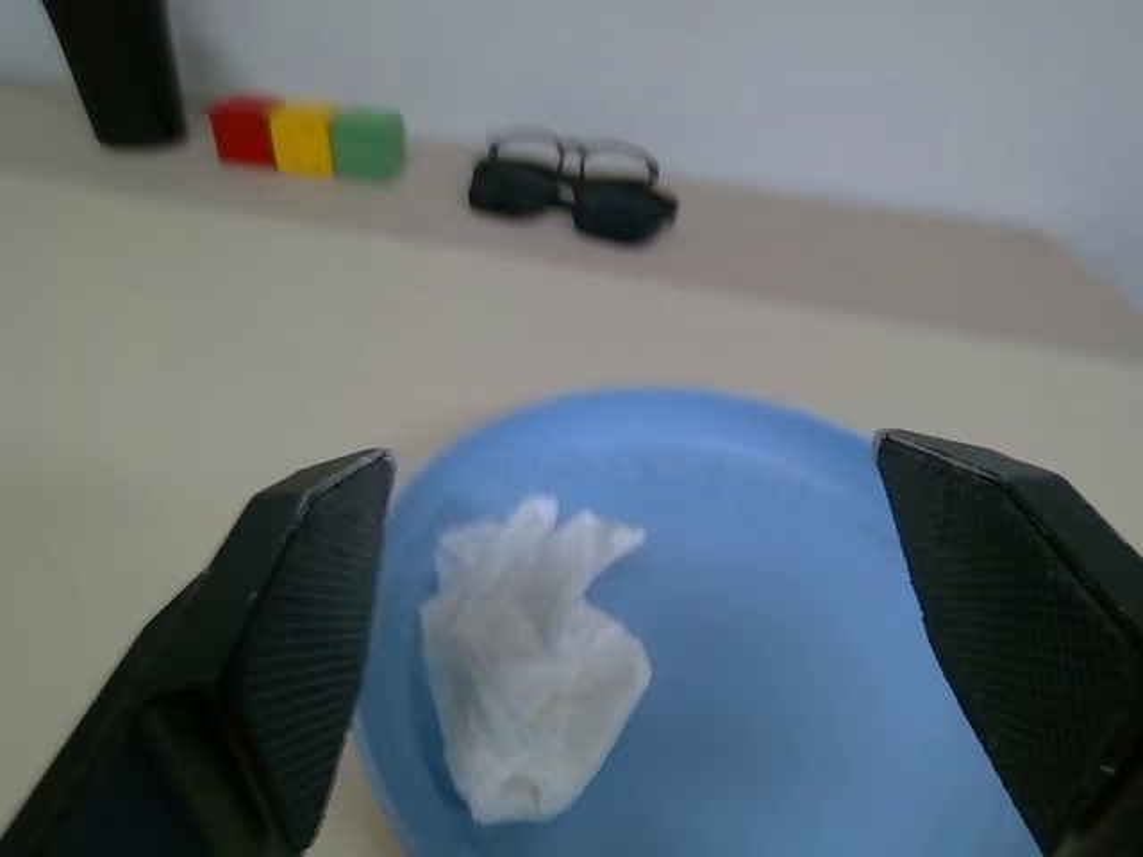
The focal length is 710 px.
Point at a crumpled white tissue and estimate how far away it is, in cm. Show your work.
Position in the image: (538, 663)
Edge pixels: (426, 664), (645, 652)
Size in pixels = sqrt((645 - 426)^2 + (664 - 652)^2) = 219 px
Real size: about 6.0 cm
Distance from the camera = focal length * real size / size in pixels = 710 * 6.0 / 219 = 19.5 cm
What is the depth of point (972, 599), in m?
0.079
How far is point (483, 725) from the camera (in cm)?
16.5
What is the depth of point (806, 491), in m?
0.262
